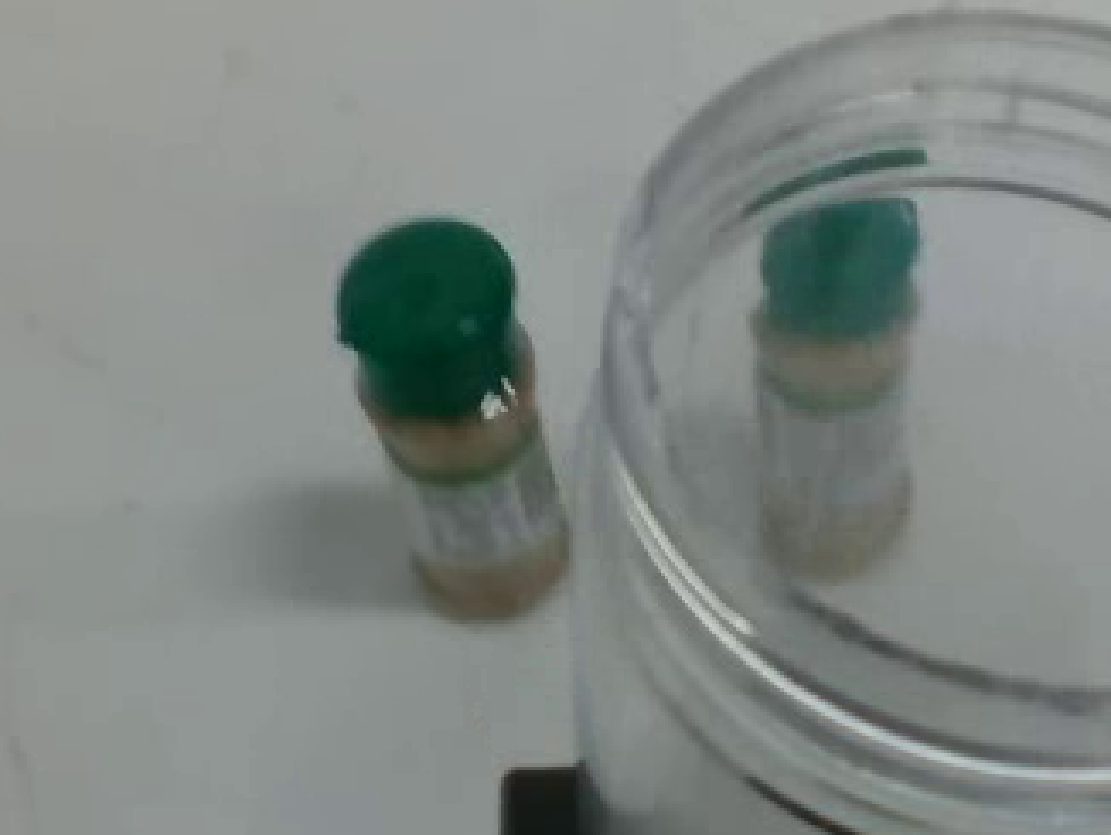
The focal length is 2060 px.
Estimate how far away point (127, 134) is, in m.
0.585
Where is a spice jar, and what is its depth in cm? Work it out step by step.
Position in the image: (434, 335)
Endpoints: (380, 437), (533, 402)
Apparent size = sqrt((533 - 380)^2 + (437 - 402)^2) = 157 px
Actual size ≈ 3.3 cm
Depth = focal length * actual size / apparent size = 2060 * 3.3 / 157 = 43.3 cm
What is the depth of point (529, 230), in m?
0.548
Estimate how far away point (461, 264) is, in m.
0.409
